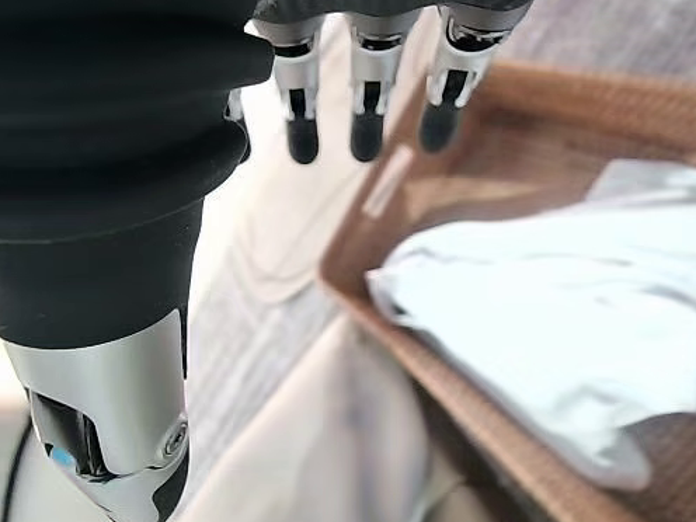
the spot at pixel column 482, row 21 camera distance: 12.4 cm
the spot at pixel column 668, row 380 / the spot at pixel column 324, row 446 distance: 24.3 cm
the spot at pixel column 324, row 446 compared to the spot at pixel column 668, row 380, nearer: the spot at pixel column 668, row 380
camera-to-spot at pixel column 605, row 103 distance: 39.5 cm
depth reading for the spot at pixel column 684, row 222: 33.9 cm
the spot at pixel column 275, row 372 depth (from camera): 87.6 cm
